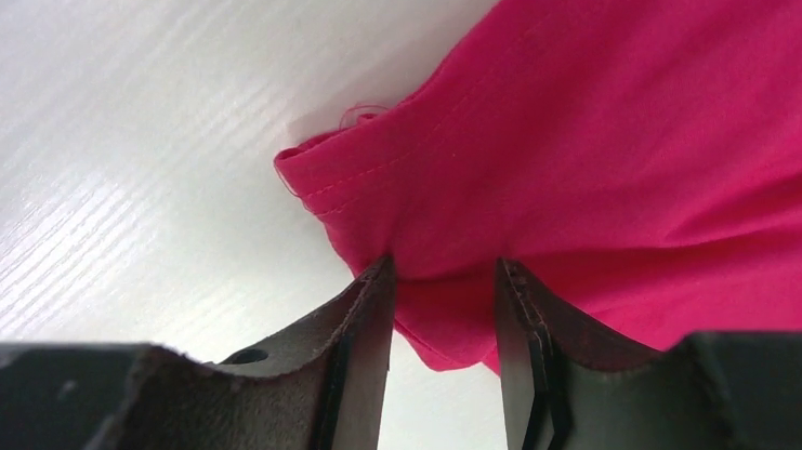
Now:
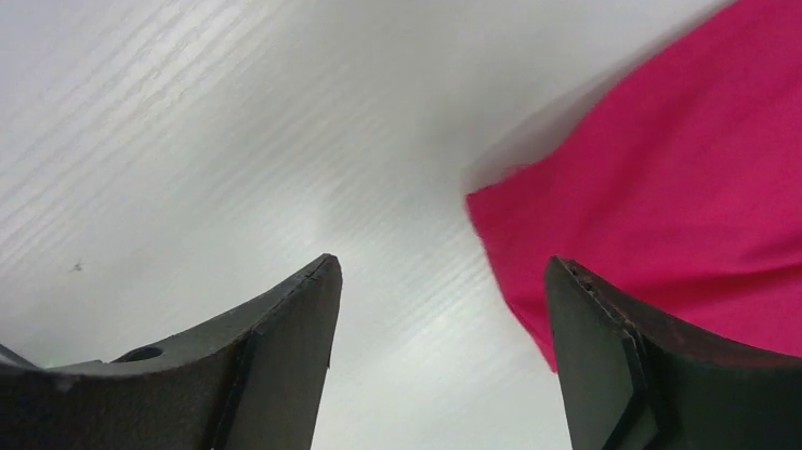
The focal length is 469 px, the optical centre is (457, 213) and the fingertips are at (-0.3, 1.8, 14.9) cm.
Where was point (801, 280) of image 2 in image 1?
[743, 258]
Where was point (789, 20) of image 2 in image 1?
out of view
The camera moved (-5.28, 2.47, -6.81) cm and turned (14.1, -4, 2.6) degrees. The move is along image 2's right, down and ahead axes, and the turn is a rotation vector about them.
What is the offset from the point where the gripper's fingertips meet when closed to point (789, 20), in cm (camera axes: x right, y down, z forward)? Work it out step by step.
Match in image 1: out of view, so can't triangulate
Depth by eye ≈ 18.3 cm
Right of the camera ≈ 13.1 cm
Down from the camera ≈ -7.7 cm
Offset = (right, down, depth) − fingertips = (13.1, -7.7, 18.3) − (-0.3, 1.8, 14.9) = (13.4, -9.5, 3.4) cm
Between the fingers? no
